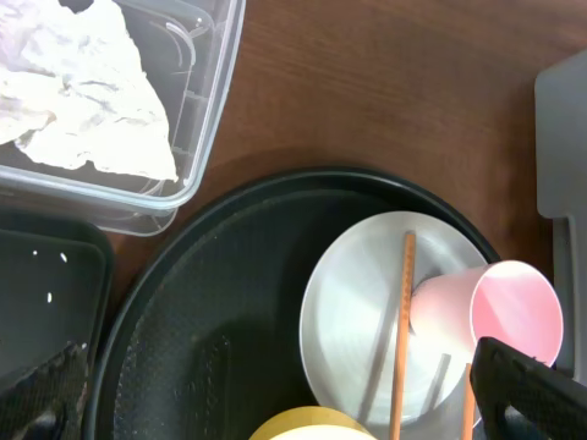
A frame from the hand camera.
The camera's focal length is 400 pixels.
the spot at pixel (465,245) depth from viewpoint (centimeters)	35
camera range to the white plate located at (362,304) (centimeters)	33
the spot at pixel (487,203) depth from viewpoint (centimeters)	39
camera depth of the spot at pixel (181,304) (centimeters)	28
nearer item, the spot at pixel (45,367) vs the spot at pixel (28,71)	spot at pixel (45,367)
